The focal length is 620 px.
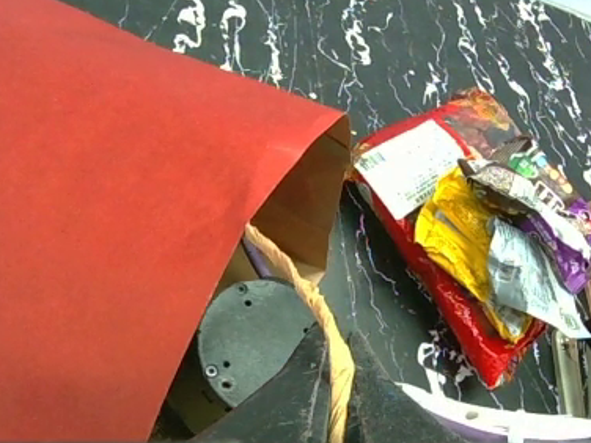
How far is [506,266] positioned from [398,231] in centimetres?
8.7

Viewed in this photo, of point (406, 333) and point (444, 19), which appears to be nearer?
point (406, 333)

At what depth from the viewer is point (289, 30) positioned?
0.583 meters

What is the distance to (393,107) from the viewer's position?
59.7 cm

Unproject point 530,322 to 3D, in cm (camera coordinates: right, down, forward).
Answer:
(18.4, 7.9, 46.5)

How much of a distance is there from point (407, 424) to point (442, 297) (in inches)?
15.69

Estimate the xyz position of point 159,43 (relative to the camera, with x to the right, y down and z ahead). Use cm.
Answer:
(-10.7, -14.1, 50.8)

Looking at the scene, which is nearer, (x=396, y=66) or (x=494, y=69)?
(x=396, y=66)

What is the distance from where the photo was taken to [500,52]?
727 mm

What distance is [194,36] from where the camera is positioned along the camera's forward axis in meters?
0.528

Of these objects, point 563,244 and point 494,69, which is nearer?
point 563,244

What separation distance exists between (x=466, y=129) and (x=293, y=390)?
1.576 ft

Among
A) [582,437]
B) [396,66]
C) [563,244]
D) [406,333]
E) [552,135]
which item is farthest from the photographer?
[552,135]

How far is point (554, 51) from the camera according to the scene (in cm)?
78.6

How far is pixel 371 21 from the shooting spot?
25.39 inches

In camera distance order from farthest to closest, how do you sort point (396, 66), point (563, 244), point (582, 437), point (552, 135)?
point (552, 135) > point (396, 66) > point (563, 244) > point (582, 437)

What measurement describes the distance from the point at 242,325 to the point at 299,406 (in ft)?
0.397

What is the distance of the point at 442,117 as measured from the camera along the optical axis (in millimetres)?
547

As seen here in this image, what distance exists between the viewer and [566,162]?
26.92 inches

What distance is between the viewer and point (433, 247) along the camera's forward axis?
452 millimetres

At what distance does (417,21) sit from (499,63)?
0.115 metres

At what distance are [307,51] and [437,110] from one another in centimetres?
13.2

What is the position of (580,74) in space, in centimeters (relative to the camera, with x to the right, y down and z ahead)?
(37.5, -19.3, 79.1)
